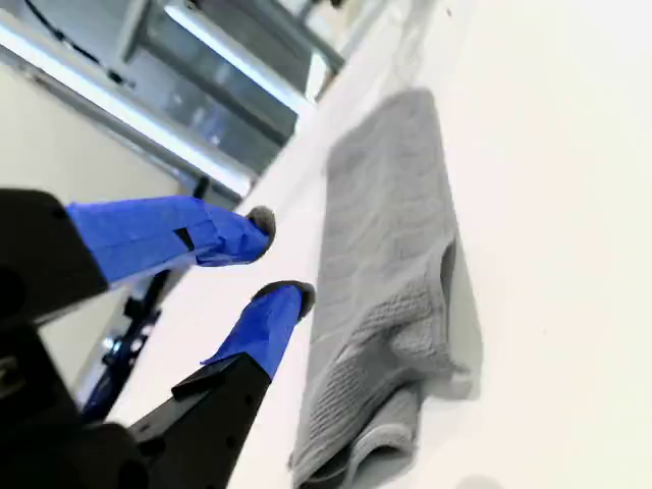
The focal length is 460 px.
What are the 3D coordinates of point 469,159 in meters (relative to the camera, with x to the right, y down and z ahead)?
(0.079, -0.048, 0.263)

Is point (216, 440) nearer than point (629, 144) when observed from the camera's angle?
Yes

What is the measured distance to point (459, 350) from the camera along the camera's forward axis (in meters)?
0.198

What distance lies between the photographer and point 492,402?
0.567 feet

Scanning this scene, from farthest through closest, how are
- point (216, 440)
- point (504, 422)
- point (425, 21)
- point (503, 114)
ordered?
1. point (425, 21)
2. point (503, 114)
3. point (504, 422)
4. point (216, 440)

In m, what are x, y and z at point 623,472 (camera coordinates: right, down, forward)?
(0.082, 0.064, 0.128)

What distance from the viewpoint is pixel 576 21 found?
9.54 inches

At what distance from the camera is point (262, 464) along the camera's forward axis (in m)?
0.273

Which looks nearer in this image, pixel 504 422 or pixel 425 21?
pixel 504 422

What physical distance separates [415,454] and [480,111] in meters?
0.195

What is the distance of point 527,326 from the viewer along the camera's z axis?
0.177 m

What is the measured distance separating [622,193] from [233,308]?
0.369 meters

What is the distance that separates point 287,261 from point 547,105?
249mm

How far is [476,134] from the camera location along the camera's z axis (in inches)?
10.57

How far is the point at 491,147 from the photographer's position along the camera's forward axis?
0.824 feet

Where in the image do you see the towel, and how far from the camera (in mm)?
(387, 224), 261 mm

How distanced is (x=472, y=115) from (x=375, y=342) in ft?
0.546

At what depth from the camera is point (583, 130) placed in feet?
0.668
